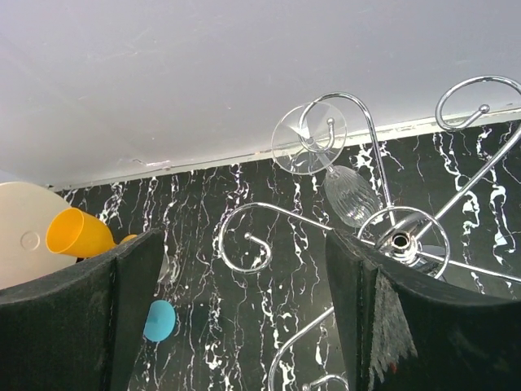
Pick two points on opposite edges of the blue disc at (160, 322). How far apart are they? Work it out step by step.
Physical size ≈ 7.4 cm
Edges: (155, 341), (166, 301)
Size in the image = √((166 - 155)² + (341 - 301)²) = 41 px
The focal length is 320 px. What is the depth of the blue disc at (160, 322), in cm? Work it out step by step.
Distance from the camera = focal length · physical size / size in the image = 320 · 7.4 / 41 = 57.8 cm
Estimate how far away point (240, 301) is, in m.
0.567
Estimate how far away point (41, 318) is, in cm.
6.2
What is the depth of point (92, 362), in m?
0.082
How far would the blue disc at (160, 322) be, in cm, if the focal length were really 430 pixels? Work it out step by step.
Distance from the camera = focal length · physical size / size in the image = 430 · 7.4 / 41 = 77.6 cm
